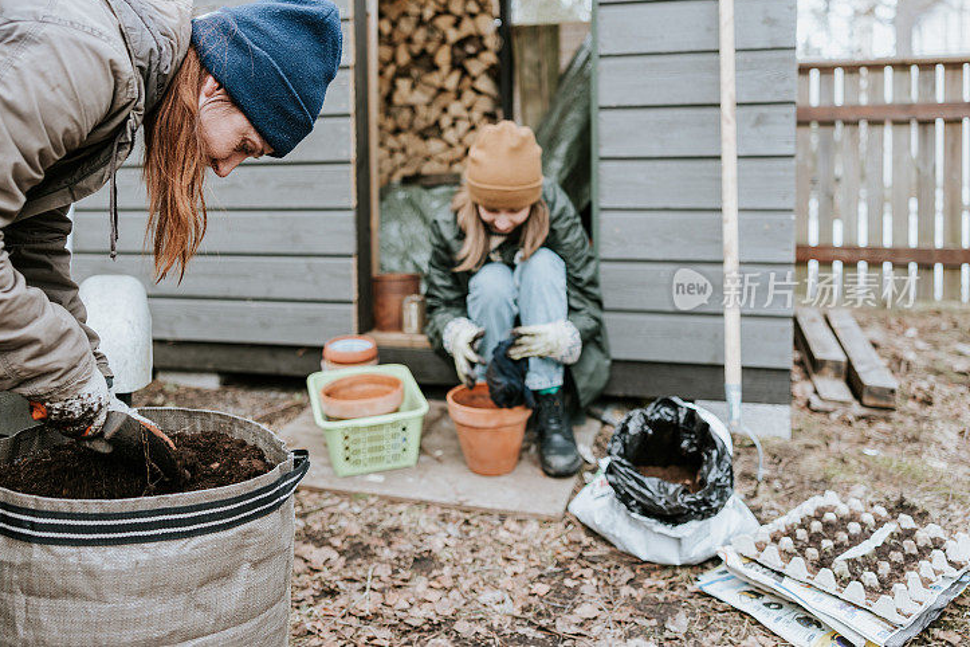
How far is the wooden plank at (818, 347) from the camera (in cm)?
395.7
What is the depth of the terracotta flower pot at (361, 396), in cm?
284.0
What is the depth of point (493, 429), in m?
2.701
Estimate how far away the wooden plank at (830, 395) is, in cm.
358.2
